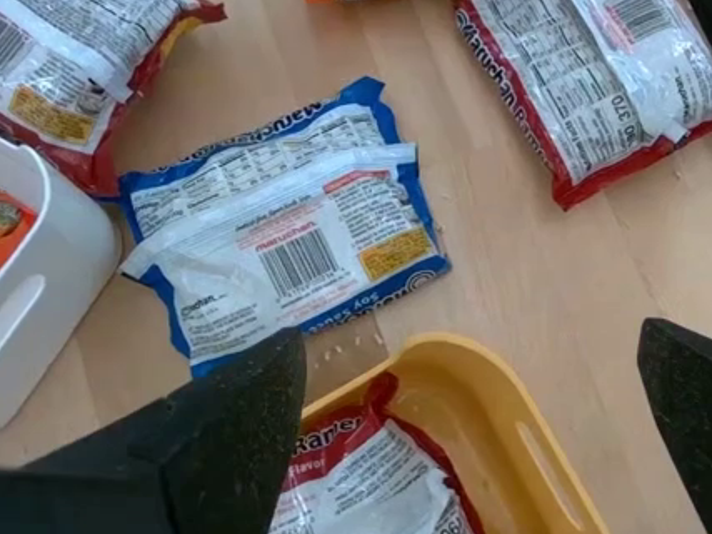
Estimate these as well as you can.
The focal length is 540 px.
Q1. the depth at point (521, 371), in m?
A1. It's roughly 0.270 metres from the lens.

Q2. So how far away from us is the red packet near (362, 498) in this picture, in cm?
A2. The camera is 21.8 centimetres from the red packet near (362, 498).

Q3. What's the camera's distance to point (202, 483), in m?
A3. About 0.073 metres.

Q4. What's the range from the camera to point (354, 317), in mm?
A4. The camera is 262 millimetres from point (354, 317).

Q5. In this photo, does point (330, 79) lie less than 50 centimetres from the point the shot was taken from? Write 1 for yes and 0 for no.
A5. 1

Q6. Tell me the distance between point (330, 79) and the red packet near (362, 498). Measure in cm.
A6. approx 21.4 centimetres

